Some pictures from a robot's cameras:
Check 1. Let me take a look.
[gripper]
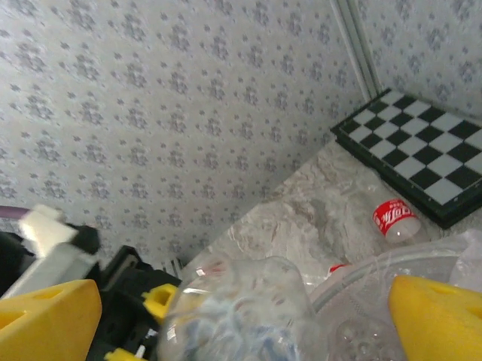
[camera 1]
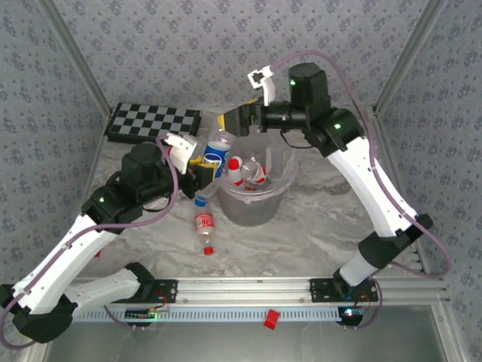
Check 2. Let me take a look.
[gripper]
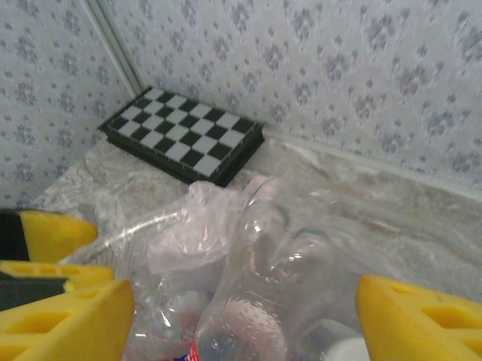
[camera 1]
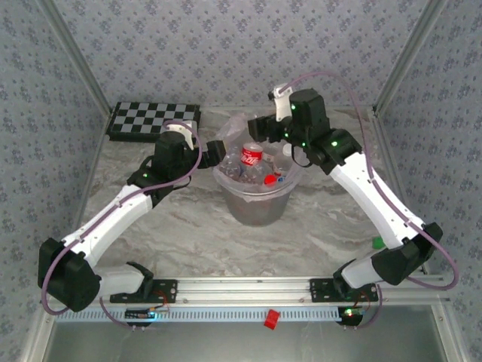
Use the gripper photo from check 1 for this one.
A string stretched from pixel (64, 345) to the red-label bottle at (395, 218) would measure 20.1 in.
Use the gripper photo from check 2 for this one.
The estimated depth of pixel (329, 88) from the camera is 20.4 in.
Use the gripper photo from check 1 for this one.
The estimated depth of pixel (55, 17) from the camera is 19.5 in.
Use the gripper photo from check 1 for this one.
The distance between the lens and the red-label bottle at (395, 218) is 19.2 in.
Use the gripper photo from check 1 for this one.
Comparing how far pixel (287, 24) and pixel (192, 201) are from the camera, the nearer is pixel (287, 24).
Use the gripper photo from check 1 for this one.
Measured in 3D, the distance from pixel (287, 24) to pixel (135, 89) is 14.3 in.
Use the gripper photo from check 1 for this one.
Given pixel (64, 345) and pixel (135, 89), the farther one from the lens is pixel (135, 89).
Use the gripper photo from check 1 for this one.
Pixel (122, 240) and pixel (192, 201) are 7.9 in apart.
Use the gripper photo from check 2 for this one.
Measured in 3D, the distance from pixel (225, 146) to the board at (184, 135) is 4.0 in.
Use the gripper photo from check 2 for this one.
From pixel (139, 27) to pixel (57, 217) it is 21.6 in.
